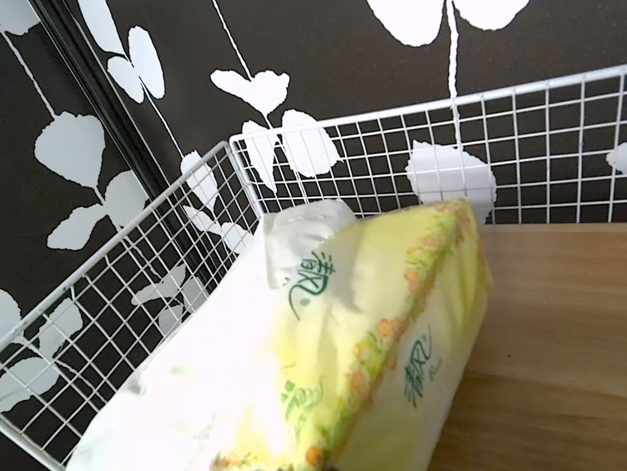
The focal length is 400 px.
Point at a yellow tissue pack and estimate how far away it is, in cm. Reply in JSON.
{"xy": [376, 323], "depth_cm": 11.2}
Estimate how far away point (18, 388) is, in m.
0.582
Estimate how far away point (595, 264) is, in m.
0.182
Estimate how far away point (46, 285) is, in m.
0.592
